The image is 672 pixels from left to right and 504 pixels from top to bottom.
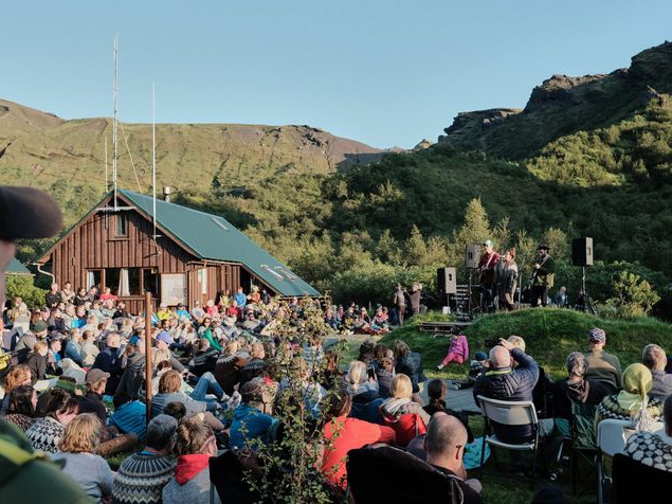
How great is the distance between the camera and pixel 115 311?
1828cm

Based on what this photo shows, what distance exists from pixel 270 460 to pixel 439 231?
143 feet

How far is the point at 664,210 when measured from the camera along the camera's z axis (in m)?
44.1

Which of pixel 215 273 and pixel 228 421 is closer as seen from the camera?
pixel 228 421

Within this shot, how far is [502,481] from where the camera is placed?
6.28 metres

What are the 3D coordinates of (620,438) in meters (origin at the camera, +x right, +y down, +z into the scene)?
(2.29, 1.51, 5.09)

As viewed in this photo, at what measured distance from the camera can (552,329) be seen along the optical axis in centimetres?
1346

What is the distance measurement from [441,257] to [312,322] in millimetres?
29619

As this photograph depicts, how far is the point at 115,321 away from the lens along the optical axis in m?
15.5

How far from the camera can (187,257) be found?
2390cm

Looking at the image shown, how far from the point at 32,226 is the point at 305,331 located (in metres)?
3.83

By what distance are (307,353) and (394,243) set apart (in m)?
35.1

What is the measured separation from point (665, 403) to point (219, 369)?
668cm

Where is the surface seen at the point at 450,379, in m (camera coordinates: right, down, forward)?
(2.24, 2.50, 12.35)

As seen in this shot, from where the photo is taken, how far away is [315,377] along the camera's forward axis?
4596 millimetres

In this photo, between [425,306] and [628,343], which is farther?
[425,306]

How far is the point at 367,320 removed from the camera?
23.8 meters

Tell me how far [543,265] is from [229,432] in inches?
453

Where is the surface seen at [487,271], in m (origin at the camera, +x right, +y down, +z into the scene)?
(4.01, 0.52, 16.73)

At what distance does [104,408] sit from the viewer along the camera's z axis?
701 centimetres

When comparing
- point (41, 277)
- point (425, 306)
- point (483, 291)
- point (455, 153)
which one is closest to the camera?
point (483, 291)

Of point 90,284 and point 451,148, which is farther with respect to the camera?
point 451,148

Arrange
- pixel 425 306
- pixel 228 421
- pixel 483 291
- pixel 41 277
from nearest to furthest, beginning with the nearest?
pixel 228 421, pixel 483 291, pixel 425 306, pixel 41 277
